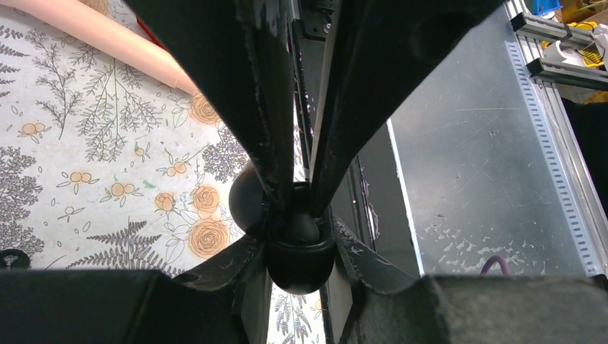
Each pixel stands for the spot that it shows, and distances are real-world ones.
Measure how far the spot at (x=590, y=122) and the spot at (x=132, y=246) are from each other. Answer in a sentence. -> The segment joining the spot at (x=590, y=122) and the spot at (x=132, y=246) has a length of 35.5 in.
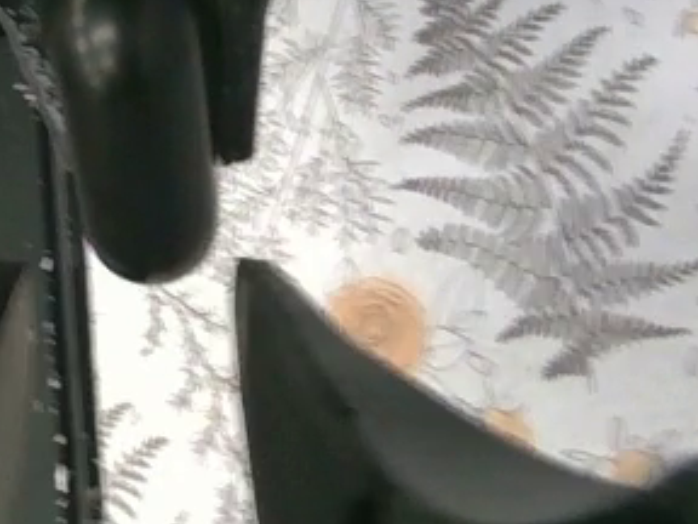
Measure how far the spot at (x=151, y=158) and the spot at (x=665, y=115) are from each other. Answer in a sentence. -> The segment joining the spot at (x=151, y=158) and the spot at (x=665, y=115) has a length of 10.6 in.
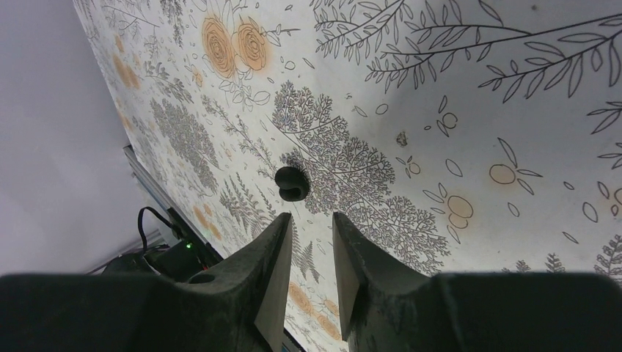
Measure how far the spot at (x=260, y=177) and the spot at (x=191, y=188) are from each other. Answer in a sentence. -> The segment joining the spot at (x=260, y=177) and the spot at (x=191, y=188) has a length of 8.2 in.
